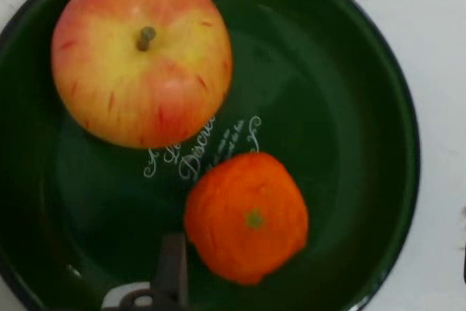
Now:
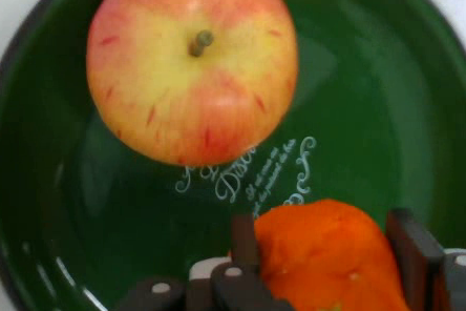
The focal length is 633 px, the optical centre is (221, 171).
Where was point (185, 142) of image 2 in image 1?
[142, 121]
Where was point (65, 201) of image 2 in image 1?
[47, 195]
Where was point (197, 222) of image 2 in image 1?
[166, 201]
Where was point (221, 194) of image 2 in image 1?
[185, 175]
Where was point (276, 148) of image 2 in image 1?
[228, 129]
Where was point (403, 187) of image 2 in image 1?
[339, 150]
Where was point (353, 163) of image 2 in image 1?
[294, 135]
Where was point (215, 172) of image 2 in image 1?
[177, 156]
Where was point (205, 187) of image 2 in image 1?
[169, 170]
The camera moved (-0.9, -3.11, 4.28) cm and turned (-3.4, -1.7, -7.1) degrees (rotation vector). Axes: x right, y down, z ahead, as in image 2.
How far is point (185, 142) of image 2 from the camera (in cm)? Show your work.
Same point in image 1: (142, 121)
Lens distortion: small
Without the rotation = (142, 121) rotated by (3.4, 1.7, 7.1) degrees = (170, 75)
Parallax in y = 75 - 142 = -67 px
Pixels from centre = 75 - 171 = -96 px
Depth = (focal length * move down - pixels from centre * move ahead) / parallax = (633 * (-3.11) - (-96) * 4.28) / (-67) = (-1968.63 - (-410.88)) / (-67) = -1557.75 / (-67) = 23.2 cm
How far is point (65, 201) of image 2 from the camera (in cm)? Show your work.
Same point in image 1: (47, 195)
Lens distortion: small
Without the rotation = (47, 195) rotated by (3.4, 1.7, 7.1) degrees = (68, 137)
Parallax in y = 137 - 201 = -64 px
Pixels from centre = 137 - 171 = -34 px
Depth = (focal length * move down - pixels from centre * move ahead) / parallax = (633 * (-3.11) - (-34) * 4.28) / (-64) = (-1968.63 - (-145.52)) / (-64) = -1823.11 / (-64) = 28.5 cm
